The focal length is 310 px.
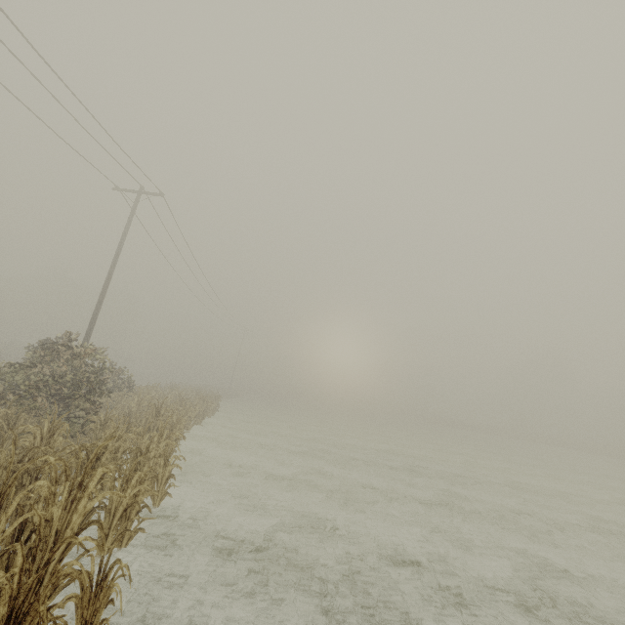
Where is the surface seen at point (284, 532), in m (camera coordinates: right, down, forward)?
(-0.62, 4.88, 6.92)

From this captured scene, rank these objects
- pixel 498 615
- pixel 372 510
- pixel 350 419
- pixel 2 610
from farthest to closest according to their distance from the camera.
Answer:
pixel 350 419 → pixel 372 510 → pixel 498 615 → pixel 2 610

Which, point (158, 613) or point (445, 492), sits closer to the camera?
point (158, 613)

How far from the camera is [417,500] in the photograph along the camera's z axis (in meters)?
10.7

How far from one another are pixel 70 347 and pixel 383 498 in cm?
1128

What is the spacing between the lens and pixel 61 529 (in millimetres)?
3688

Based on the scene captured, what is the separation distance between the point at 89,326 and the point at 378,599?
16.1 meters

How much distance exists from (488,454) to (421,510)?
87.3 ft

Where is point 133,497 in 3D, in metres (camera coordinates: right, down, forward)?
(-3.07, 3.17, 5.35)

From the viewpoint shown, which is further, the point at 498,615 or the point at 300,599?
the point at 498,615

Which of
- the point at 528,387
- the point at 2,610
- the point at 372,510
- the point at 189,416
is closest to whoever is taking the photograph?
the point at 2,610

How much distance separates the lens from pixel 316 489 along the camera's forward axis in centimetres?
1034

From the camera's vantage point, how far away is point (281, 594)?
4.84 meters

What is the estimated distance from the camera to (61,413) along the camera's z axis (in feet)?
36.5

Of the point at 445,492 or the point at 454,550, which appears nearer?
the point at 454,550

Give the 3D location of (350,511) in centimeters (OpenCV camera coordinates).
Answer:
(106, 561, 882)

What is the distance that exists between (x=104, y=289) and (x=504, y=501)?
2023 centimetres

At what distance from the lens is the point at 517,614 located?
5203 mm

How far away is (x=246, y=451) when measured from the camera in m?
14.6
